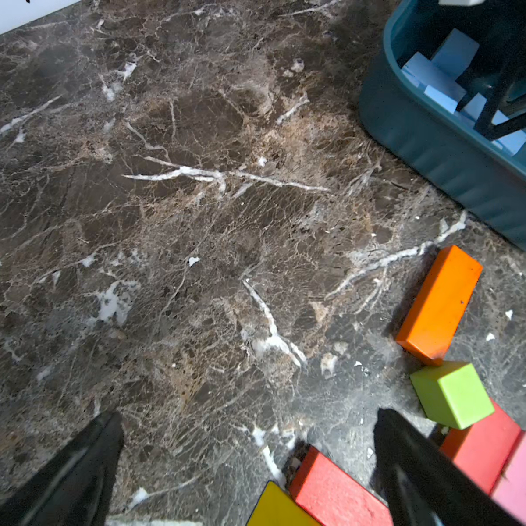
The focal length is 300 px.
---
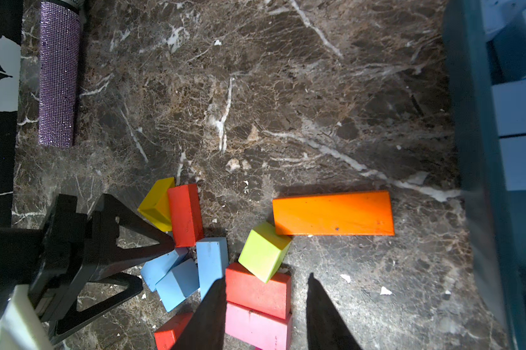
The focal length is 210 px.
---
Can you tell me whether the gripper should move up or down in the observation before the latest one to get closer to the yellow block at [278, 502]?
down
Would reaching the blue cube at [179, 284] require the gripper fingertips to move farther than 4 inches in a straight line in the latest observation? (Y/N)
Y
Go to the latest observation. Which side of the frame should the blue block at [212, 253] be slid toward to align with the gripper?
right
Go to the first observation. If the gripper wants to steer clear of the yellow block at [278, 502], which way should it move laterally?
left
